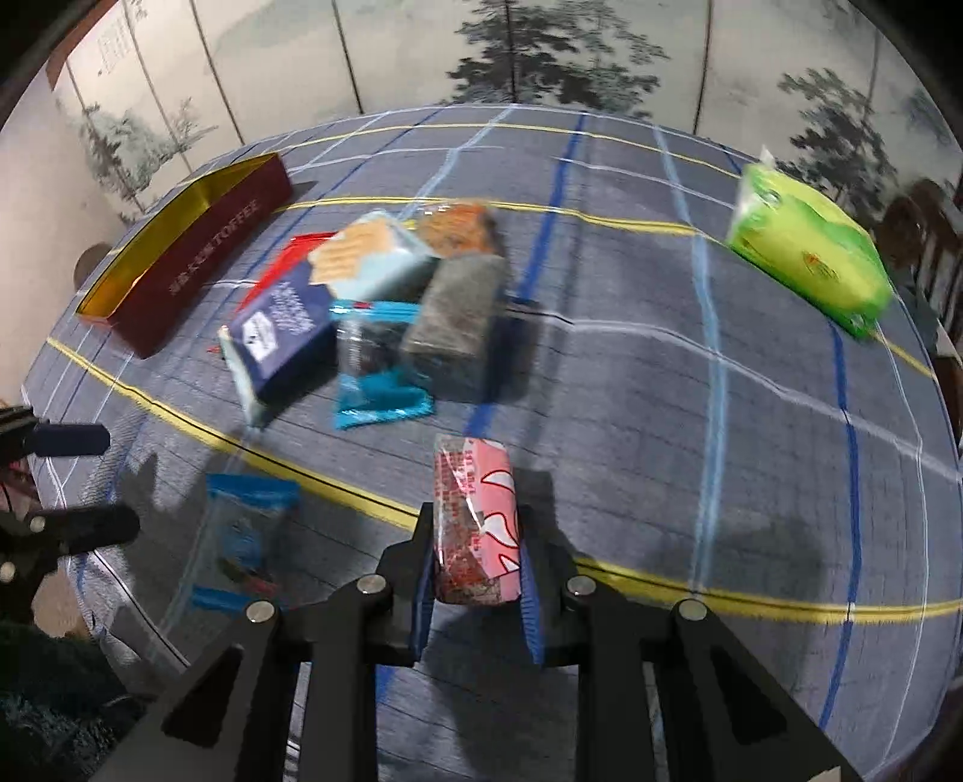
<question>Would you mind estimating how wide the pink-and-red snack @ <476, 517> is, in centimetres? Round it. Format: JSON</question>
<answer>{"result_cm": 2}</answer>
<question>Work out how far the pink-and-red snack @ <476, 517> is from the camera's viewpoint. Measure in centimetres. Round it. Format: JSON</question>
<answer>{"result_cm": 10}</answer>
